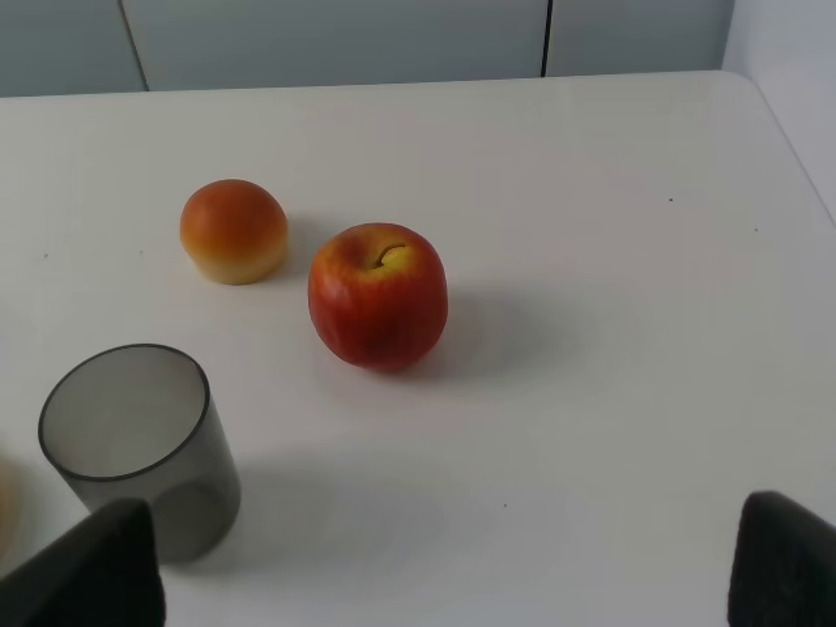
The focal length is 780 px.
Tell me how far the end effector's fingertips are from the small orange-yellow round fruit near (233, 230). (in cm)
approximately 39.1 centimetres
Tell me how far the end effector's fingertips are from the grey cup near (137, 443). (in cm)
approximately 30.3 centimetres
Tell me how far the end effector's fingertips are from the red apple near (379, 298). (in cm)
approximately 29.5 centimetres
